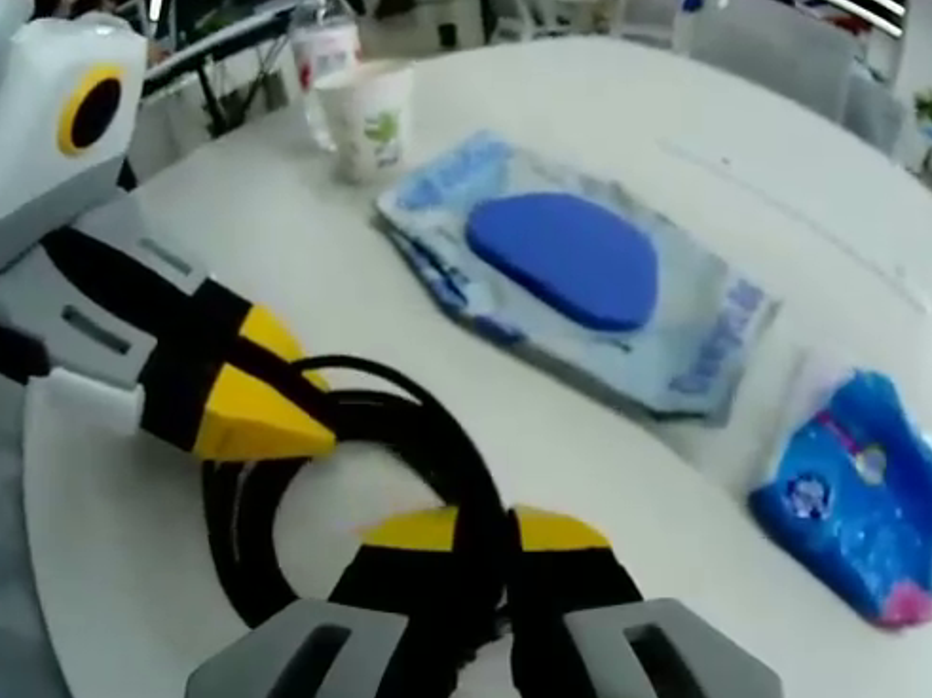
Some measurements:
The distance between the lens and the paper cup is 22cm.
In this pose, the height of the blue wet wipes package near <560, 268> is 2cm.
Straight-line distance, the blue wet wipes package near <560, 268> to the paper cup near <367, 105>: 16cm.
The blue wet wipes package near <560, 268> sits 19cm from the camera.
